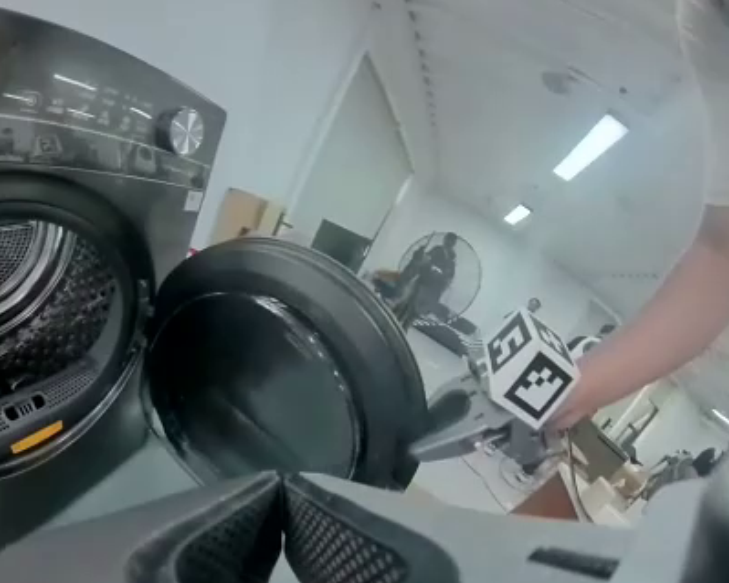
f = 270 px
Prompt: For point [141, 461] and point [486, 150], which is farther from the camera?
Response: I think point [486, 150].

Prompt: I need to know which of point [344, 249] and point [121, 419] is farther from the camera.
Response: Looks like point [344, 249].

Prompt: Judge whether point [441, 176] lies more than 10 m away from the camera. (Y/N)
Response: N

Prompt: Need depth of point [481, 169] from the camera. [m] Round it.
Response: 4.7 m from the camera.

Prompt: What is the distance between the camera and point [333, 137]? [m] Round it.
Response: About 2.4 m from the camera.

